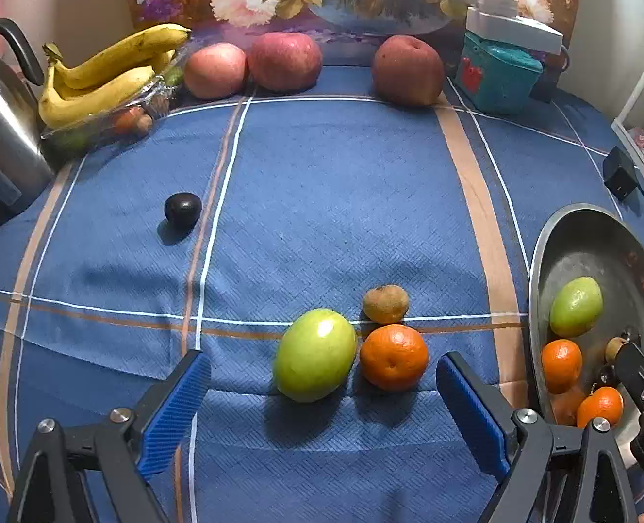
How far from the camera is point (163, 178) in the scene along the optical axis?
0.760ft

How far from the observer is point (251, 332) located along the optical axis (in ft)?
0.573

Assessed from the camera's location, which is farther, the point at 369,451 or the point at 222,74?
the point at 222,74

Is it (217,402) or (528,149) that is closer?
(217,402)

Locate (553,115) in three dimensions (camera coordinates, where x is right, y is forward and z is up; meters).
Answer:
(0.333, 0.294, 0.213)

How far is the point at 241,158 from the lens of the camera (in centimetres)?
23.8

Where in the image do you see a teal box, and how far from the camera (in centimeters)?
(498, 72), 22.7 centimeters

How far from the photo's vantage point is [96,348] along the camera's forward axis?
165 millimetres

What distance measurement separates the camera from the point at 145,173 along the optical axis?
9.30 inches

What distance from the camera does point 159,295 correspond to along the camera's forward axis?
184 millimetres

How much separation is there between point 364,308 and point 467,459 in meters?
0.118

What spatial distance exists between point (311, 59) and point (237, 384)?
296 millimetres

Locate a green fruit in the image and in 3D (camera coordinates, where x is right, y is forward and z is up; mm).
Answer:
(316, 354), at (-3, 136, -44)

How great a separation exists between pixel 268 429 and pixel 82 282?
189 mm

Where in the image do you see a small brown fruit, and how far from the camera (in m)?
(386, 303), 0.162 m

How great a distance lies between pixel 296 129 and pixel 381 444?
10.02 inches

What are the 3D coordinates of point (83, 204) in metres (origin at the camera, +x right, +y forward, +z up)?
(-0.240, 0.225, 0.060)

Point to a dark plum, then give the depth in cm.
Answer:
(182, 210), 19.6 cm

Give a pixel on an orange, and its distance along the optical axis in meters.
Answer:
(393, 357), 0.140 meters

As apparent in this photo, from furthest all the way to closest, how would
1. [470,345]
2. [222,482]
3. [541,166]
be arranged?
[541,166] > [470,345] > [222,482]

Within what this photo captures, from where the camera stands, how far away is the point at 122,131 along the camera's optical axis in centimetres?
25.1

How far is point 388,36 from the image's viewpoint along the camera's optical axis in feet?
0.905
